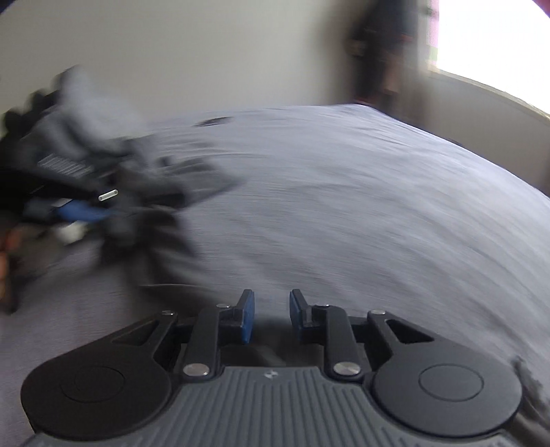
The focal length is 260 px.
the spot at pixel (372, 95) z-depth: 1.968 m.
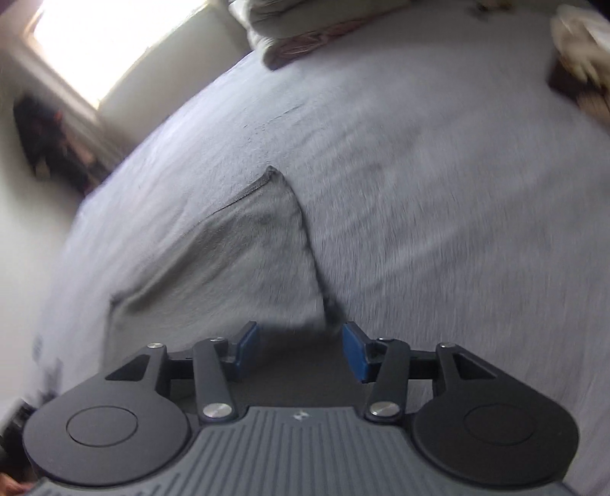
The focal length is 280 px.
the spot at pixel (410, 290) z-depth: 0.174 m.
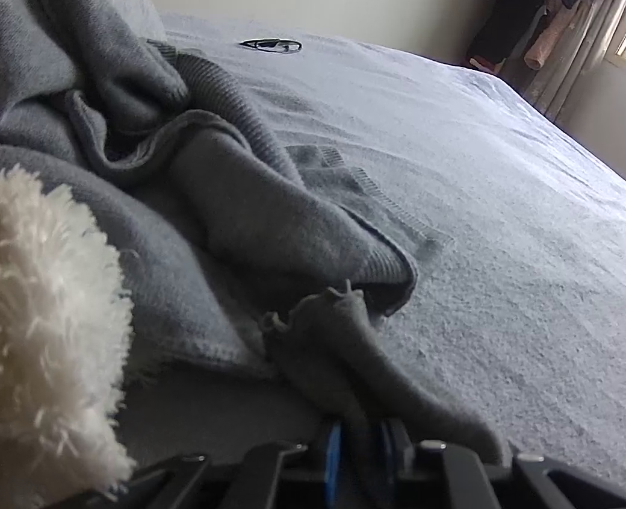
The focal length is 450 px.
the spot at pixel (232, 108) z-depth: 0.222 m.
